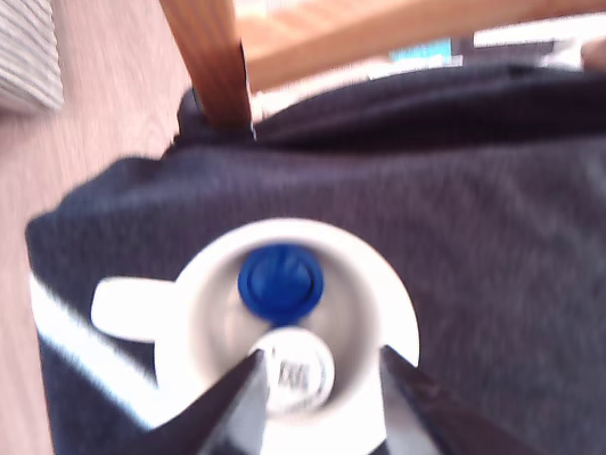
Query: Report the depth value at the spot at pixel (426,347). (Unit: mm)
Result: 242 mm.
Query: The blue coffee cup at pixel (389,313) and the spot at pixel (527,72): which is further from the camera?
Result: The spot at pixel (527,72).
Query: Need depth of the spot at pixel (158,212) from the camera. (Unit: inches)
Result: 9.4 in.
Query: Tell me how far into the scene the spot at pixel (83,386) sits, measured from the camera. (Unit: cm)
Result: 23.5 cm.
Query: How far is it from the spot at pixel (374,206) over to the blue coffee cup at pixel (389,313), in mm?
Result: 73 mm.
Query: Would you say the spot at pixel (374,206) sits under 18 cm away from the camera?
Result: No.
